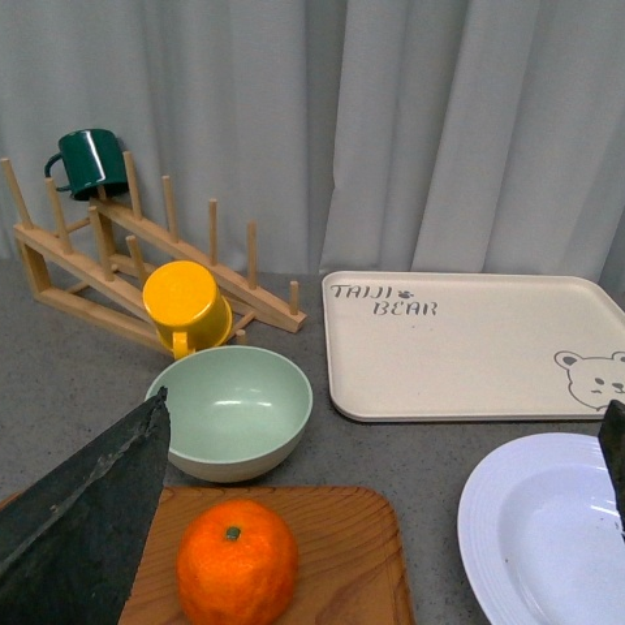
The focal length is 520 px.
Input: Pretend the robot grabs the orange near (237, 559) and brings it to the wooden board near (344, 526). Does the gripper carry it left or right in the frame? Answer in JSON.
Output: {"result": "right"}
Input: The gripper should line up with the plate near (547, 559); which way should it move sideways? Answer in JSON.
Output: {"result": "right"}
